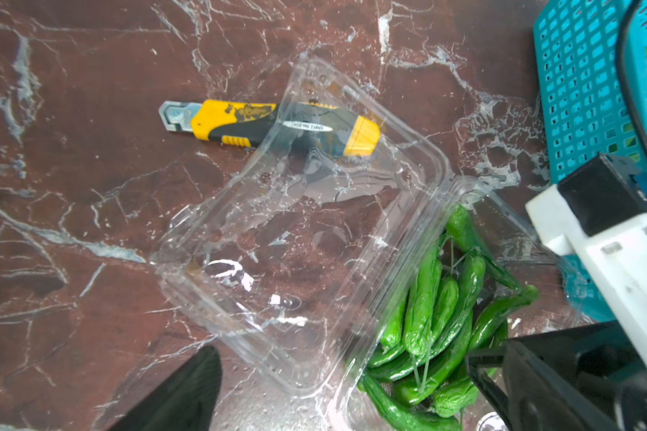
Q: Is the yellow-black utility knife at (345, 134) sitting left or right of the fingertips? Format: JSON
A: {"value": "left"}
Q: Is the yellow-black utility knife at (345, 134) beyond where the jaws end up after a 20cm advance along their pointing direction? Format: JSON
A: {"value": false}
